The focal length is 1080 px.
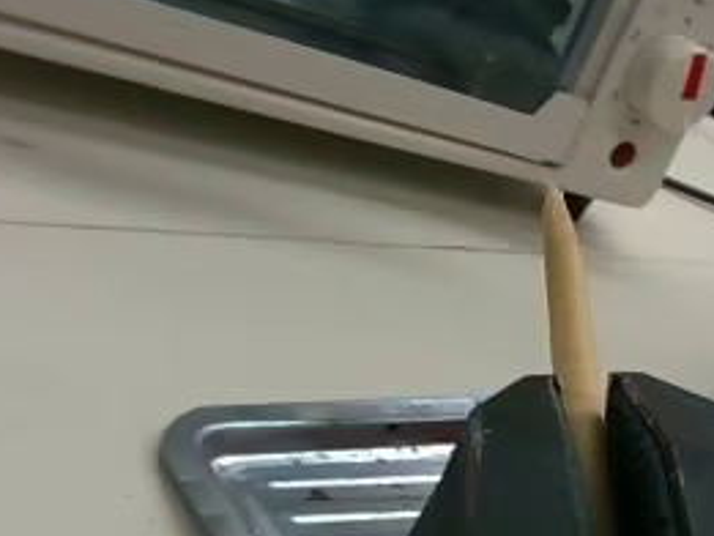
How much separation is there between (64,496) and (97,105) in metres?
0.217

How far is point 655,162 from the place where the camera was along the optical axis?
0.451 m

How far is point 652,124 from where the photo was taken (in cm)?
44.5

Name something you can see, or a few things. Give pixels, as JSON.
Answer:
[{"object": "skewer", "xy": [570, 302]}]

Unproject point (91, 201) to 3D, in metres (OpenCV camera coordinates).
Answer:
(-0.078, -0.019, 0.335)

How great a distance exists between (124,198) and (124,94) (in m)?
0.091

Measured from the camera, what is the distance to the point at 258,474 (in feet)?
0.775

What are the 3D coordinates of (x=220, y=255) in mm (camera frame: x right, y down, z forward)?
(-41, -3, 334)

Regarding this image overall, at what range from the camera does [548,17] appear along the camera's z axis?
0.416 meters

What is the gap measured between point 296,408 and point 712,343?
0.237m

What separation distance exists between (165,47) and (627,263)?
8.62 inches

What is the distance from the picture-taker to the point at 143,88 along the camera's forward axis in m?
0.434

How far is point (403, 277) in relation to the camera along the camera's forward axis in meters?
0.371

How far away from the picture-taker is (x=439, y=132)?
1.375 feet

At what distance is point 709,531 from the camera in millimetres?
66
